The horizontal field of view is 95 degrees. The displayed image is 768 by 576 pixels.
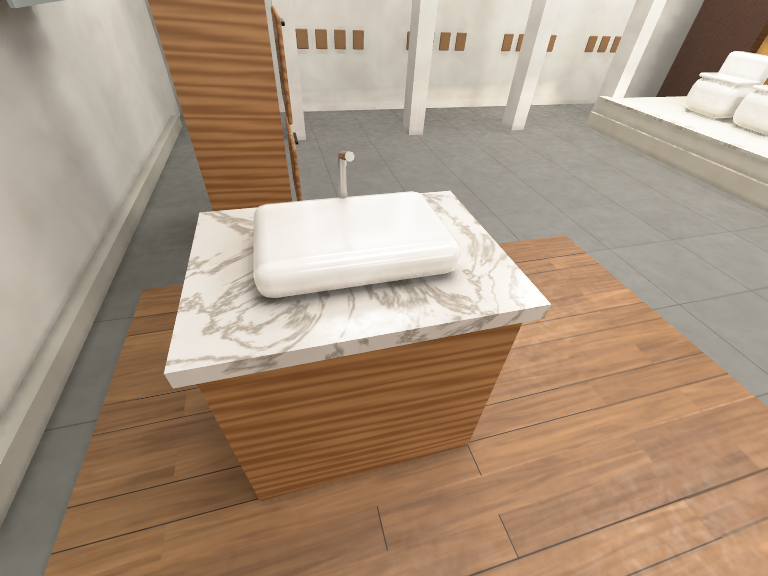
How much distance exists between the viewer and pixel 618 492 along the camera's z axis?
4.292 feet

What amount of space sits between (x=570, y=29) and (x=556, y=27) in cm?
24.2

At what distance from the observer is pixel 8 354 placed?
54.45 inches

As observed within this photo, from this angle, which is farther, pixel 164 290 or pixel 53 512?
pixel 164 290

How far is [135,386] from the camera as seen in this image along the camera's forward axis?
1.545 m

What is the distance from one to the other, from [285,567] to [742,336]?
2.541m

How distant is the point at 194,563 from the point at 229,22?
6.818ft

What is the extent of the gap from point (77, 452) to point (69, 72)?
85.51 inches

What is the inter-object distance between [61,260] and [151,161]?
1.652 metres

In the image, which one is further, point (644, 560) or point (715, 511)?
point (715, 511)

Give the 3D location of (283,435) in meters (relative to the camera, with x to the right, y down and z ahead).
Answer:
(-0.282, 0.414, 0.988)

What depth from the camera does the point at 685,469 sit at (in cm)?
138.3

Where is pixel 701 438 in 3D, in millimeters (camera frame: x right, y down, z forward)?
(1338, 634, 1483)

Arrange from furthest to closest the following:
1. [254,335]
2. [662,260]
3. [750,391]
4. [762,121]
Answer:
[762,121], [662,260], [750,391], [254,335]

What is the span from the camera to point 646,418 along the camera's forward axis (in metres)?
1.541

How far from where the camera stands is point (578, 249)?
2.516m

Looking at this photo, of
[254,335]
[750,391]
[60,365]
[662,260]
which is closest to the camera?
[254,335]

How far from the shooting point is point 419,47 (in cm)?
366.5

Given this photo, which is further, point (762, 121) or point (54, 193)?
point (762, 121)

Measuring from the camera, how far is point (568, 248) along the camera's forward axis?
2519 millimetres

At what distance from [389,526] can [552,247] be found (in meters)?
2.092

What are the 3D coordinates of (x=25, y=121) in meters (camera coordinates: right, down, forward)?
(-1.699, -0.789, 1.668)

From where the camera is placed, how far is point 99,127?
7.726ft
